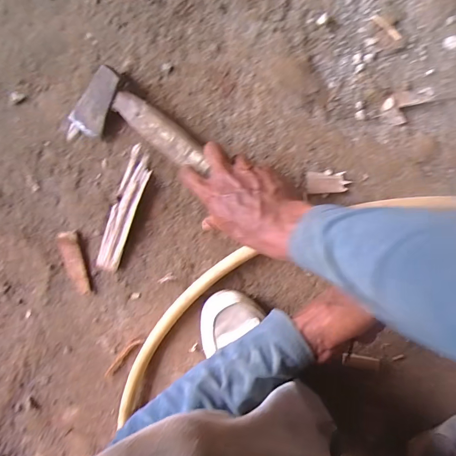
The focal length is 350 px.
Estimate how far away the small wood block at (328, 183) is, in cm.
45.3
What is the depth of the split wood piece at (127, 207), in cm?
47.8
